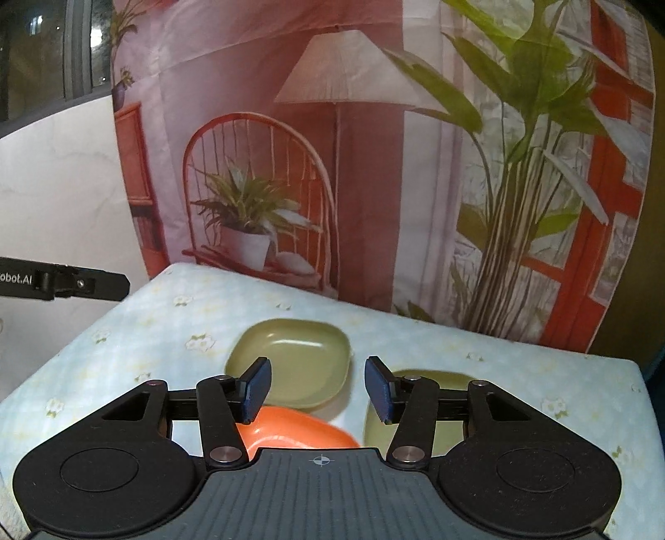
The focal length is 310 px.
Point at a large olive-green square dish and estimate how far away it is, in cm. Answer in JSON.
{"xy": [297, 368], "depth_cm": 39.5}
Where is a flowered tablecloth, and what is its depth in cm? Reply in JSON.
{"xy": [166, 332], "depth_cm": 46.6}
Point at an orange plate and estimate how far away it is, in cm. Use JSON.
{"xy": [291, 430], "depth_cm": 30.1}
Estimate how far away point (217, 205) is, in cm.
66.1
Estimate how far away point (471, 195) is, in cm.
40.1
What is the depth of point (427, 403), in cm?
7.8
